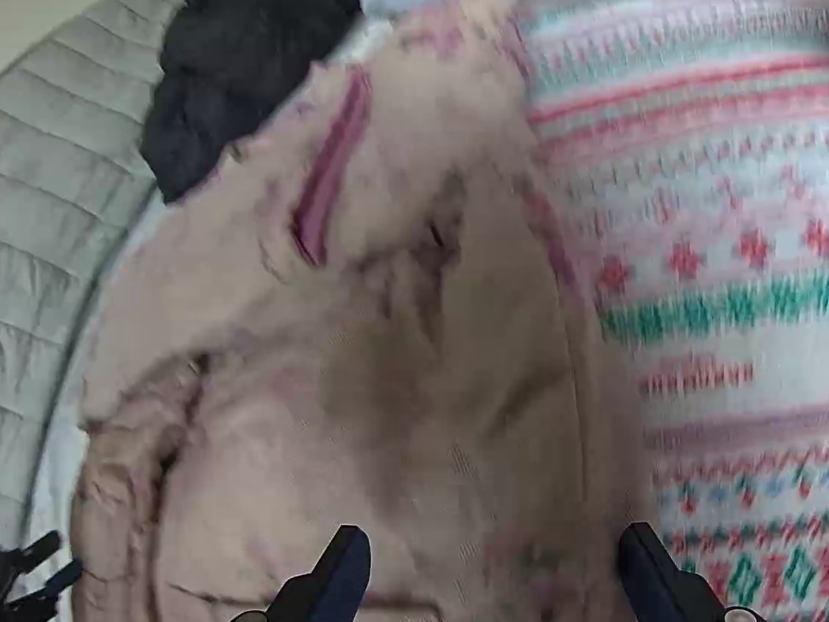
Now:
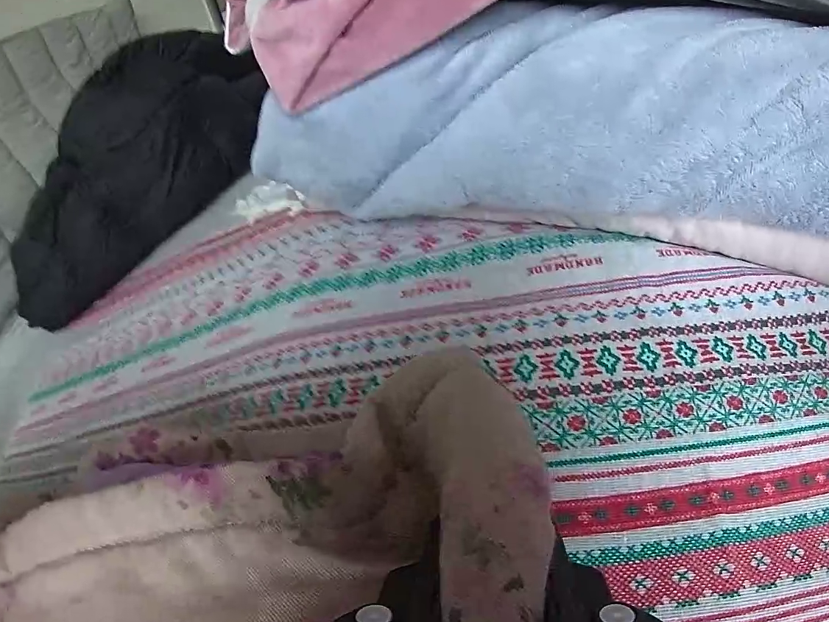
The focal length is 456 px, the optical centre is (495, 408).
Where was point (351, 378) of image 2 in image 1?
hidden
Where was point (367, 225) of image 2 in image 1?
hidden
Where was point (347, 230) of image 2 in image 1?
hidden
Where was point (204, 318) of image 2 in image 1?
hidden
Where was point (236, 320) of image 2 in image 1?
hidden
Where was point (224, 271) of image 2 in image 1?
hidden
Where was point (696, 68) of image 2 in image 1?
out of view
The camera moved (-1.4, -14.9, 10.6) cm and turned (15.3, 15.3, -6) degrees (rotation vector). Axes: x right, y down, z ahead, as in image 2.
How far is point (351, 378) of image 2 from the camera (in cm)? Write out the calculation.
In image 1: hidden, so can't triangulate
Estimated depth ≈ 20.2 cm
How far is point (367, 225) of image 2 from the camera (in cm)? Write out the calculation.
In image 1: hidden, so can't triangulate
Estimated depth ≈ 28.5 cm
